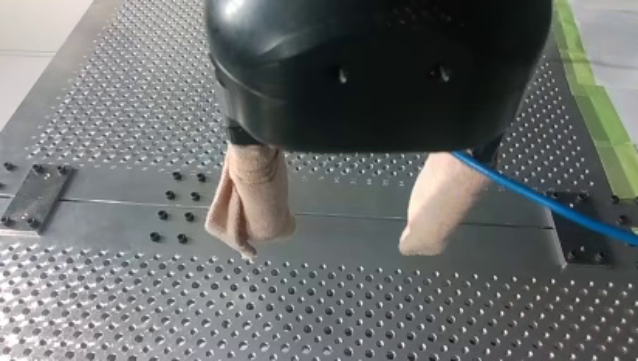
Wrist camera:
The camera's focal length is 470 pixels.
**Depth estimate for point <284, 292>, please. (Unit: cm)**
47.9 centimetres

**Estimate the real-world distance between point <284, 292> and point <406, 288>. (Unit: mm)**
126 millimetres

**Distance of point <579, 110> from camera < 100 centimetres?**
yes

